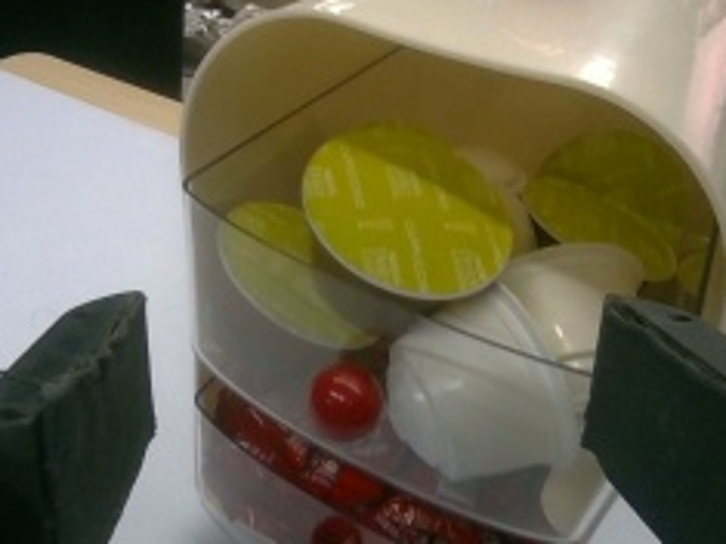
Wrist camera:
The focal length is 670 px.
Question: What depth would a depth sensor at the camera report for the surface at <214, 335> in cm? Leave out the unit.
Answer: 18.5

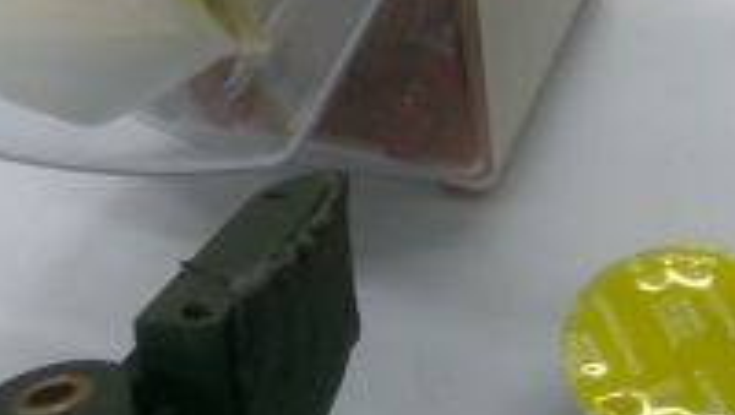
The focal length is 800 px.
Question: What depth would a depth sensor at the camera report for the shiny yellow-green foil lid seen at <696, 361> in cm? Leave out the unit.
Answer: 14.7

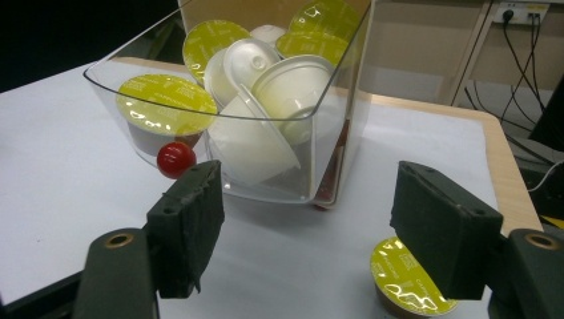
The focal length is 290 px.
Question: What depth would a depth sensor at the camera report for the surface at <276, 247> in cm? Leave out the unit.
Answer: 23.3

